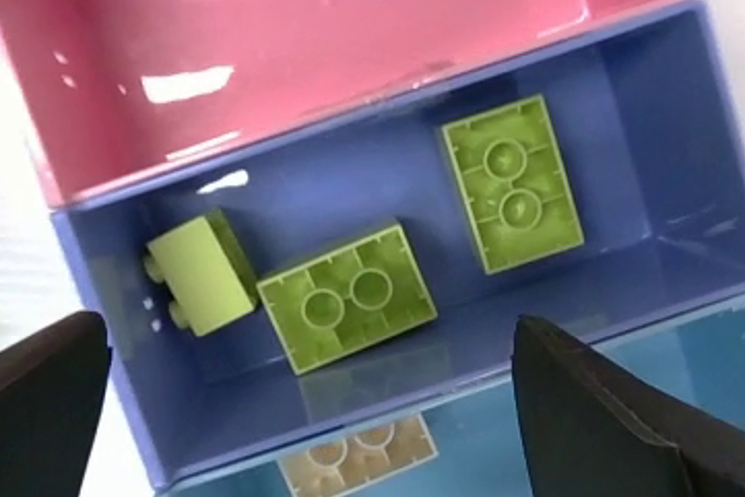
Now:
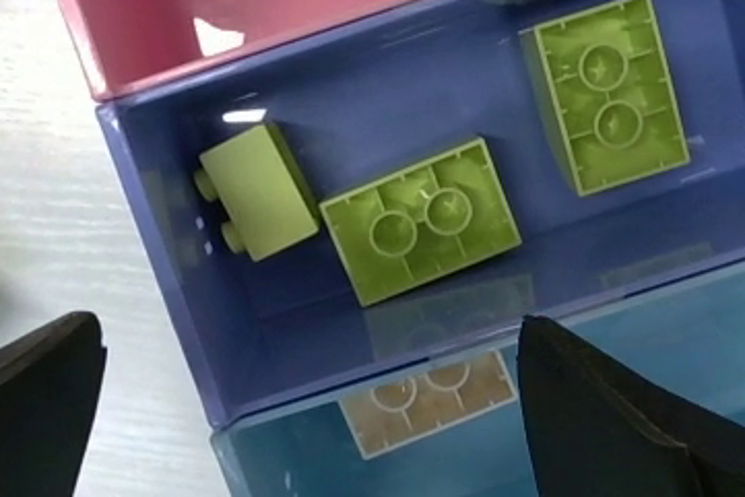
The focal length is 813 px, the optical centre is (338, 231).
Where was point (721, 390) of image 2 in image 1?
hidden
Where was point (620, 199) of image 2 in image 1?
[530, 273]
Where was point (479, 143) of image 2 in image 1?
[397, 228]
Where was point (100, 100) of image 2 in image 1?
[53, 207]
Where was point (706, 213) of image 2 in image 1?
[597, 290]
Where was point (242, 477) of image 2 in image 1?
out of view
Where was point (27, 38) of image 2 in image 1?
out of view
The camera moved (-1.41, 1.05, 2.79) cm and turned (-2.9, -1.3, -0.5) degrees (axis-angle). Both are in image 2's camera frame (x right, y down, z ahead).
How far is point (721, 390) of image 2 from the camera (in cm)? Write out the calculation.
Same point in image 1: hidden, so can't triangulate
Estimated depth ≈ 25.2 cm
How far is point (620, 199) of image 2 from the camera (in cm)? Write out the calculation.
Same point in image 1: (530, 273)
Lens distortion: small
Corrected for the turn = (530, 273) rotated by (2.9, 1.3, 0.5) degrees = (549, 234)
Shift in x = 549 − 620 = -71 px
Pixels from centre = 549 − 338 = 211 px
Depth = (focal length × move right − pixels from centre × move ahead) ÷ shift = (813 × (-1.41) − 211 × 2.79) ÷ (-71) = (-1146.33 − 588.69) ÷ (-71) = -1735.02 ÷ (-71) = 24.4 cm
